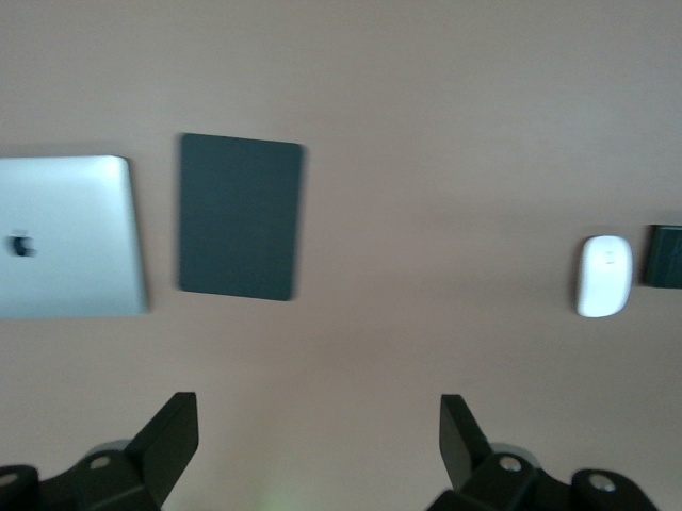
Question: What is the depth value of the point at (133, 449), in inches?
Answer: 4.6 inches

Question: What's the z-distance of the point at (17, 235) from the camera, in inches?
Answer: 21.2 inches

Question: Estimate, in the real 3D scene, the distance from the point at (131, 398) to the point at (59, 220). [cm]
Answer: 26.9 centimeters

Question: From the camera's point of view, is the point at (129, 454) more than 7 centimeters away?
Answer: Yes

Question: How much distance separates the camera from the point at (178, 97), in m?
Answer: 0.507 meters

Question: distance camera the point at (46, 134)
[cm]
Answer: 51.6 centimeters

